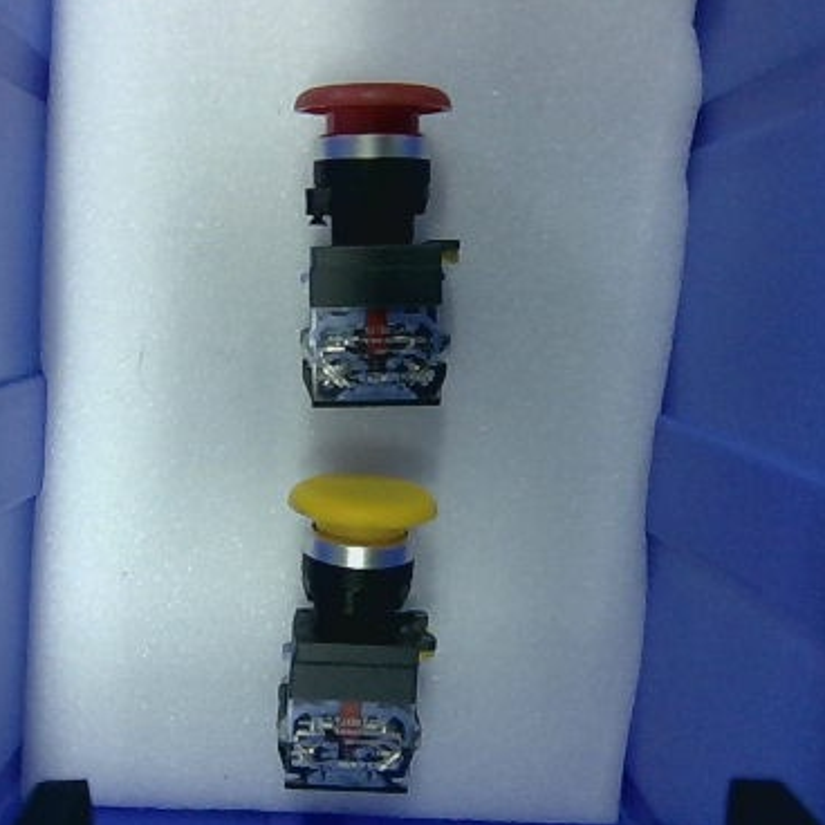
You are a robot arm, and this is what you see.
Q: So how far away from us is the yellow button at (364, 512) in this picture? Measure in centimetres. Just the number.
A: 25.6
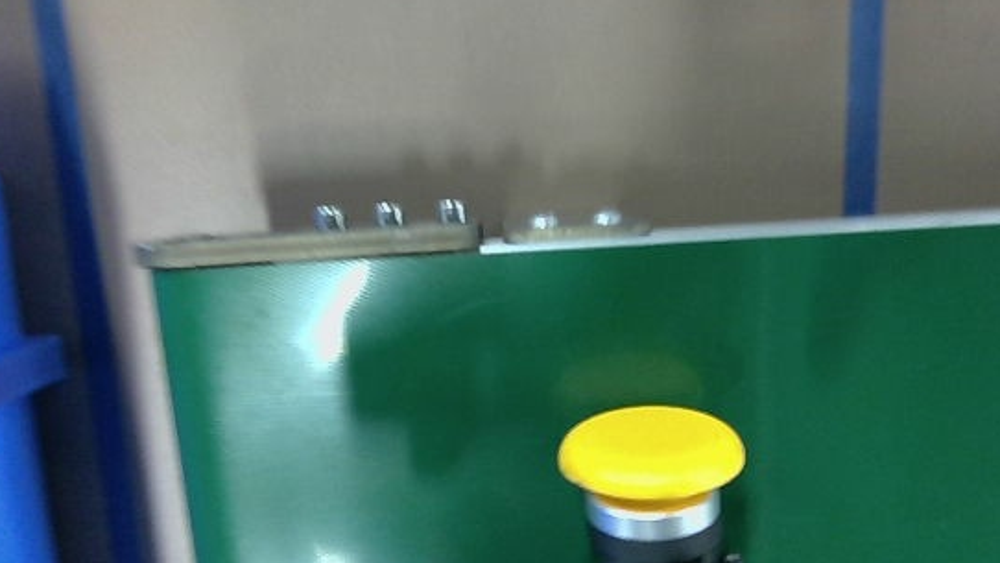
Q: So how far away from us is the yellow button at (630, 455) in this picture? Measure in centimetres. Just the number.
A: 19.1
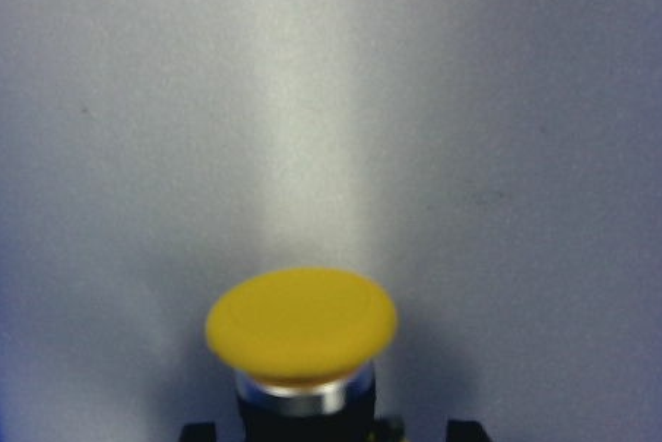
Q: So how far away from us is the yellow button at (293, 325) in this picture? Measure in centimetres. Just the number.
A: 13.9
